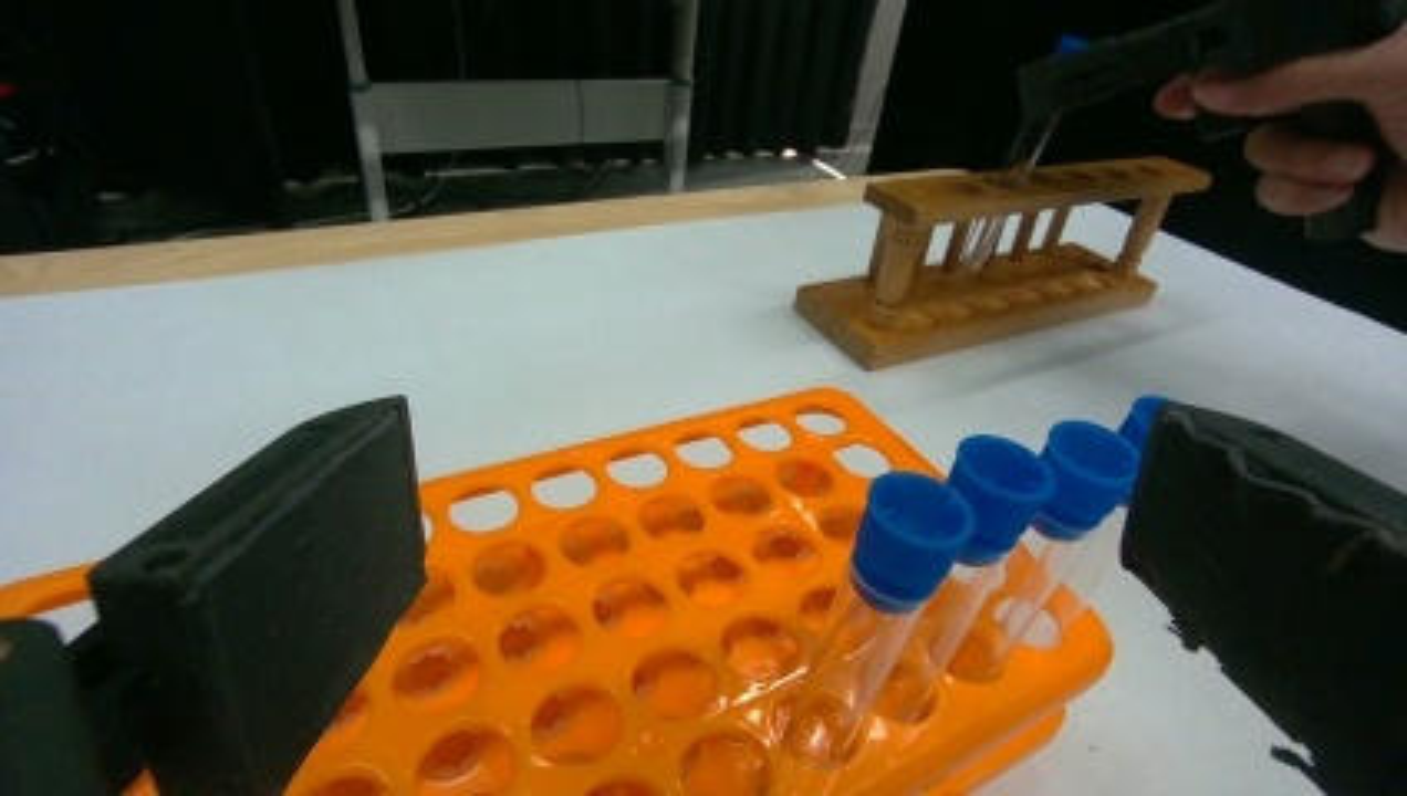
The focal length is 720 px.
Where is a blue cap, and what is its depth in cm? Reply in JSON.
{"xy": [1000, 475], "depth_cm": 12.5}
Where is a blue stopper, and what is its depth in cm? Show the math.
Location: (1093, 456)
Endpoints: (1083, 535), (1093, 426)
Size in pixels = √((1093 - 1083)² + (535 - 426)²) = 109 px
Physical size ≈ 2.0 cm
Distance from the camera = focal length × physical size / size in pixels = 720 × 2.0 / 109 = 13.2 cm
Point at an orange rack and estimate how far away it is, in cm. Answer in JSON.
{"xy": [589, 671], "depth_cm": 15.5}
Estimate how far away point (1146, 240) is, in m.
0.449
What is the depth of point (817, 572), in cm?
18.7
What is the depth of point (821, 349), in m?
0.376
